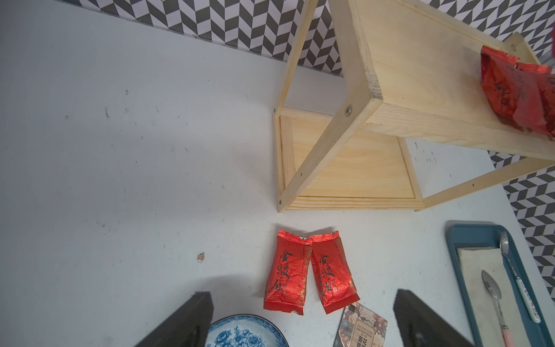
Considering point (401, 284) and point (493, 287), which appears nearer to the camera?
point (401, 284)

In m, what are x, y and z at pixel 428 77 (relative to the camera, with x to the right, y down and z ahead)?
(0.130, -0.095, 0.185)

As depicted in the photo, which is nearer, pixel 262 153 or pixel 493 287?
pixel 262 153

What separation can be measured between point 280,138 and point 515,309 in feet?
1.903

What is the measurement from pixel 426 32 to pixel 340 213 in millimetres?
257

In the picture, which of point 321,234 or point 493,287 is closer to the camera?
point 321,234

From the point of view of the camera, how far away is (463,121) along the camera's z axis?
0.181m

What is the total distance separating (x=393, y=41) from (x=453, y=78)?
0.077 meters

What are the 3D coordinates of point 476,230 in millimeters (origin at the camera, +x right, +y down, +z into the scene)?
(434, 103, 456)

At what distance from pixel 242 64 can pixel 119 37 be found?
20.3cm

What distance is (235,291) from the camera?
26.0 centimetres

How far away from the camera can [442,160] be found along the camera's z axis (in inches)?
19.99

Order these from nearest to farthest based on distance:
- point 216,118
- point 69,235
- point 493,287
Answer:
point 69,235
point 216,118
point 493,287

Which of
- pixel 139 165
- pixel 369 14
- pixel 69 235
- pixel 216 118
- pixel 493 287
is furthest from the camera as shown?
pixel 493 287

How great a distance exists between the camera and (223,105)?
348 mm

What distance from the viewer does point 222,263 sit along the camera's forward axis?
266 mm

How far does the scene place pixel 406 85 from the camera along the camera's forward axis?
16.7 cm

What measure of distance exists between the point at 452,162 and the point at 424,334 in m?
0.595

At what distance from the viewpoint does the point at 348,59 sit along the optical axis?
129mm

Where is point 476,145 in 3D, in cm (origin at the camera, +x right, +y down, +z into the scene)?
(16.7, -3.3, 17.5)

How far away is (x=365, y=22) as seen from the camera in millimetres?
176

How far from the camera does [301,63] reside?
0.462 m

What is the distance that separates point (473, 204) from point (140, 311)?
696 millimetres
